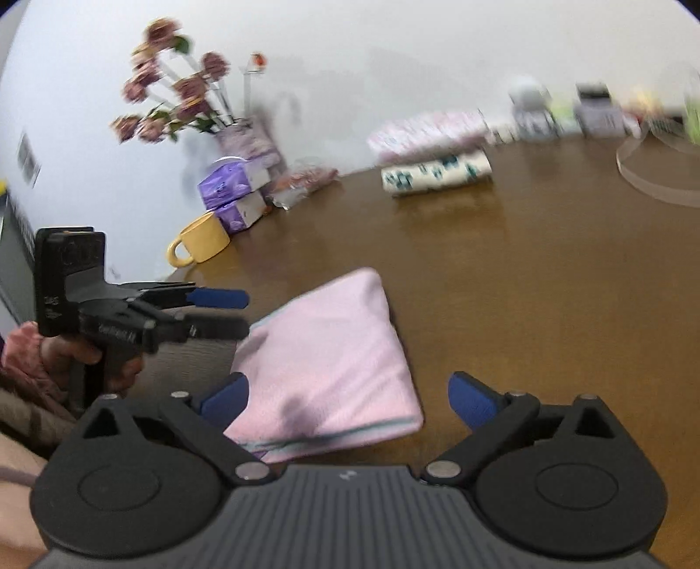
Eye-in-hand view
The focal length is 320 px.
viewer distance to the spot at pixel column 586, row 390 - 0.146m
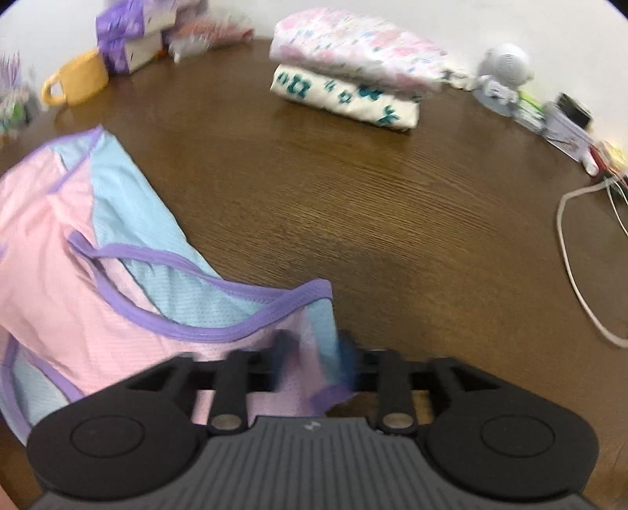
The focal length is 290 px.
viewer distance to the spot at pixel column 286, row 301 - 0.165m
